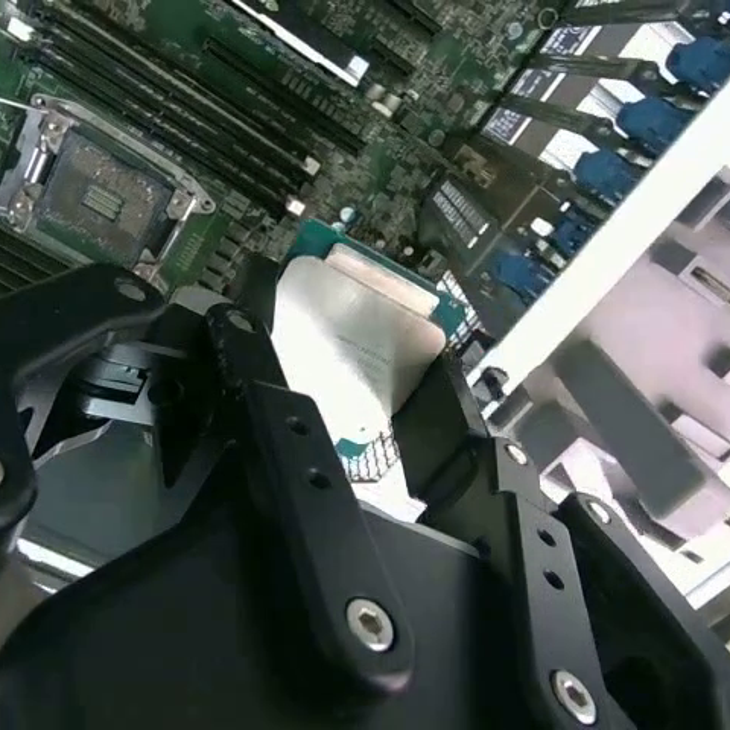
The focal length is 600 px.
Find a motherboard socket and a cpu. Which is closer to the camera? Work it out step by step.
Motherboard socket: pixel (104, 199), depth ~ 32.0 cm
Cpu: pixel (355, 342), depth ~ 14.1 cm
Depths: 14.1 < 32.0
Closer: cpu
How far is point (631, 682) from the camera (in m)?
0.089
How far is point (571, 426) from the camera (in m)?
0.374
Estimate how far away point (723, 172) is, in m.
0.293
